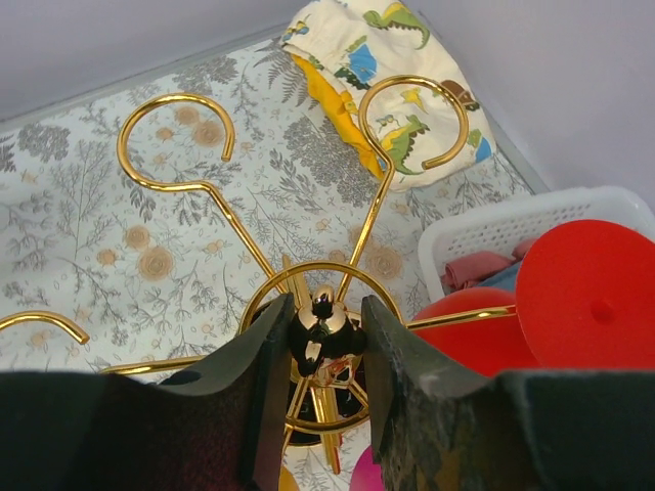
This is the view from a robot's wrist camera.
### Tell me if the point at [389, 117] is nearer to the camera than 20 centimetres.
no

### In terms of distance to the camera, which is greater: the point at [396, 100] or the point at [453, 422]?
the point at [396, 100]

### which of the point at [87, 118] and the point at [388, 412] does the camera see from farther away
the point at [87, 118]

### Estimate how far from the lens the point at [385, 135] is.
47.9 centimetres

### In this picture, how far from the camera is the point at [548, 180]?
55.2 centimetres

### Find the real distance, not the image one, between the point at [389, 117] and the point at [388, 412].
45.9 centimetres

